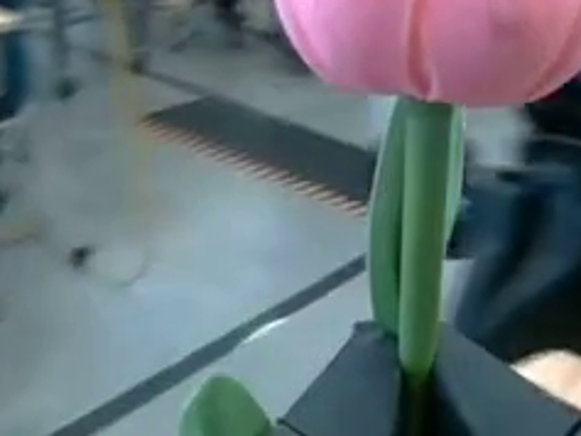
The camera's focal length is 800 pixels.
**Question:** What's the camera's distance to the surface at (241, 231)?
**Answer:** 9.6ft.

**Question:** Find the distance between the surface at (175, 64) and the camera.
**Answer:** 15.1ft.

**Question:** dist the surface at (175, 64) to the surface at (241, 231)?
**Answer:** 6.5ft.

**Question:** Of the surface at (118, 150) and the surface at (300, 282), which one is farther from the camera?
**Answer:** The surface at (118, 150).

**Question:** What's the range from the camera to the surface at (113, 192)?
**Answer:** 10.4ft.

